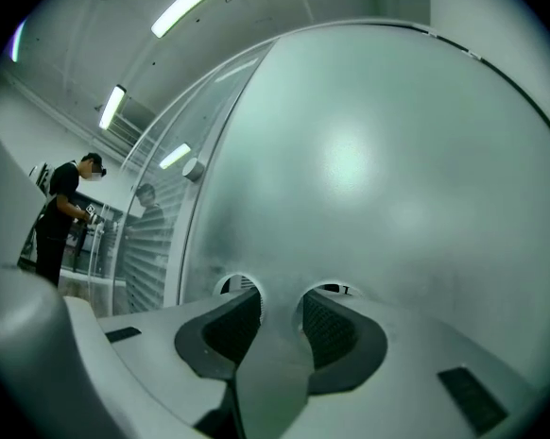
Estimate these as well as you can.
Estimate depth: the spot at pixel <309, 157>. The depth is 122 millimeters.
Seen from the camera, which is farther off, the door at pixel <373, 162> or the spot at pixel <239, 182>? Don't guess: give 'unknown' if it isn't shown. The spot at pixel <239, 182>, I'd say.
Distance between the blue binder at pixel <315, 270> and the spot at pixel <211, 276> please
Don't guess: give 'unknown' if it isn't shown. unknown
